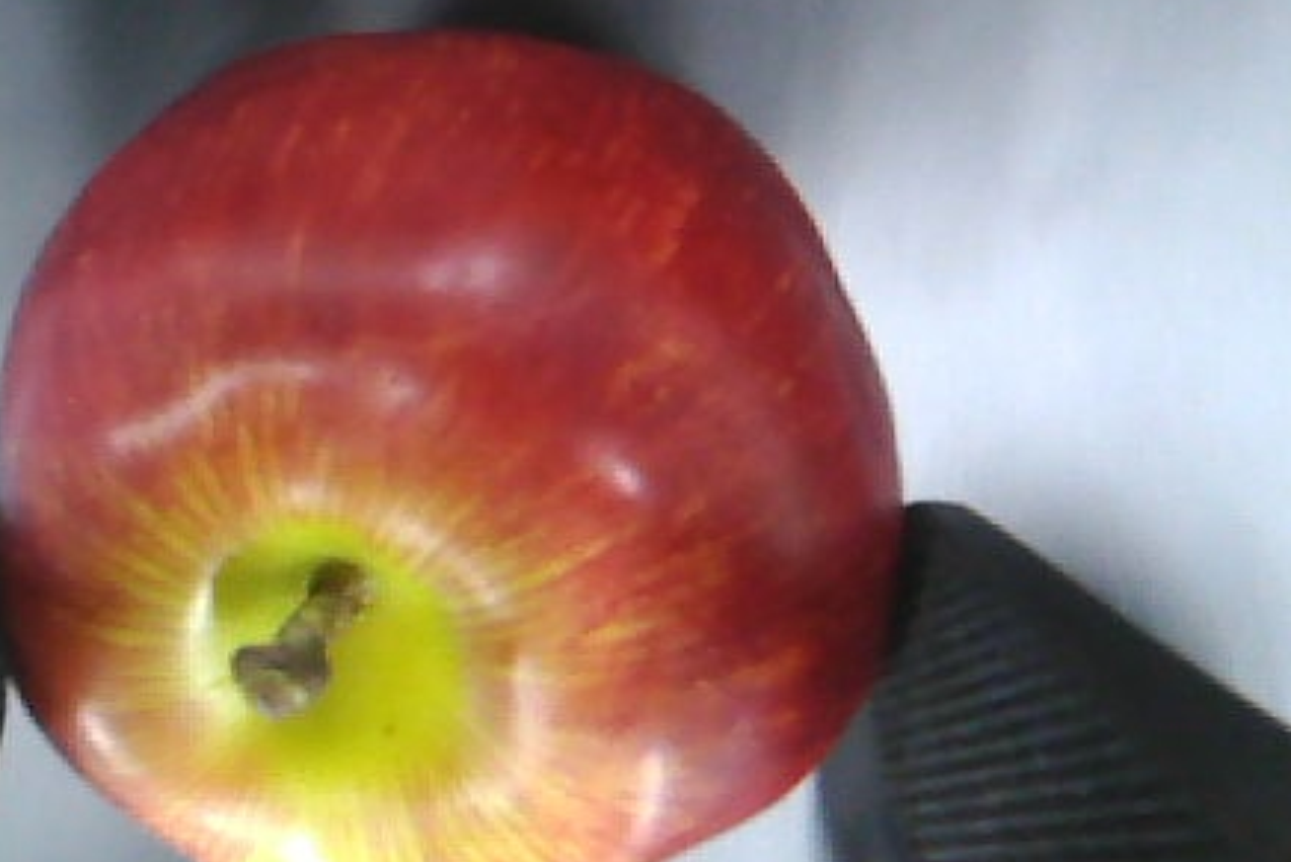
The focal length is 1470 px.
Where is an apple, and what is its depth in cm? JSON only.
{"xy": [442, 546], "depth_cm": 10.2}
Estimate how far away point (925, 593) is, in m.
0.11
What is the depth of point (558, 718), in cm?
10.4
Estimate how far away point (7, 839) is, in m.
0.23
